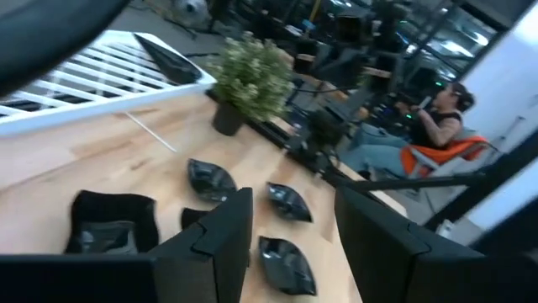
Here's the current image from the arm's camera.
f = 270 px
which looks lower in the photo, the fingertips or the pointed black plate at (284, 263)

the pointed black plate at (284, 263)

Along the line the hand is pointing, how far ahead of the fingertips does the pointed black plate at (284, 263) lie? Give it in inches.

8.7

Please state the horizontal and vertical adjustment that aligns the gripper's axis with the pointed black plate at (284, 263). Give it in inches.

0.3 to the right and 9.0 down

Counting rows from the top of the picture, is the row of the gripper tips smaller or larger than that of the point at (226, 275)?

smaller

